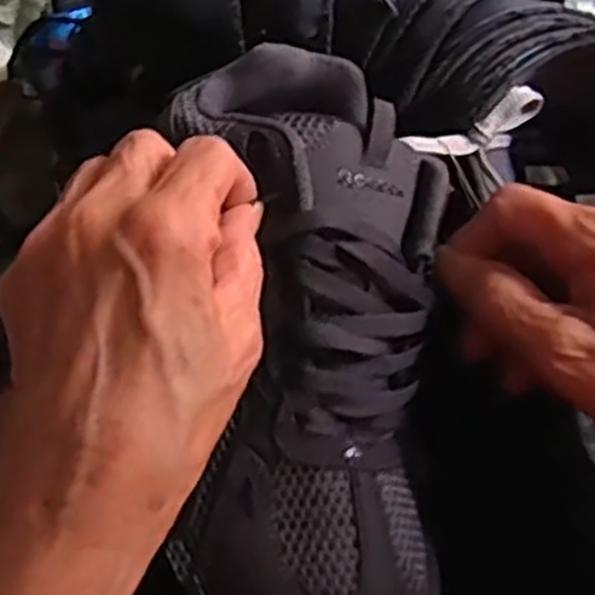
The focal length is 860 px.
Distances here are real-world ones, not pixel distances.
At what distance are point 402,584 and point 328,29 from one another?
27.3 centimetres

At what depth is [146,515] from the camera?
0.23 metres

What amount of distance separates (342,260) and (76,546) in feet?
0.45

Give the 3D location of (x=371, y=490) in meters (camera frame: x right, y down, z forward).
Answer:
(0.024, 0.065, 0.319)

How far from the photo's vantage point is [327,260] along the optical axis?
0.31m

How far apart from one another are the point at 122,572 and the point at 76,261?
8.1 centimetres

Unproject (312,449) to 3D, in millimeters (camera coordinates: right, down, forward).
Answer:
(4, 51, 313)

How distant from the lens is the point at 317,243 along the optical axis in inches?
12.17

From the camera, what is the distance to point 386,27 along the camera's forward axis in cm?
45.8

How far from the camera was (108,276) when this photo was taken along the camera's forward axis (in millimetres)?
235

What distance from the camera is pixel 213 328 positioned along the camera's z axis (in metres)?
0.24

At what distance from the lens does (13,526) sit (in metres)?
0.23

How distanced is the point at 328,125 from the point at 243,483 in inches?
5.25

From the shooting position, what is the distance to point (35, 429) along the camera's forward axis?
0.24m

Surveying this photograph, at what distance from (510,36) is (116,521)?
1.169 feet

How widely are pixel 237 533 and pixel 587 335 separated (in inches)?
5.28

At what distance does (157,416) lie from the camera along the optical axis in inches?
9.10

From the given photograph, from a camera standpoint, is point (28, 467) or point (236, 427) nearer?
point (28, 467)

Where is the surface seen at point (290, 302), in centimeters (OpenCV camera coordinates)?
(-0.3, 0.1, 30.8)

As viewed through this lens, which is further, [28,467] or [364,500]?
[364,500]
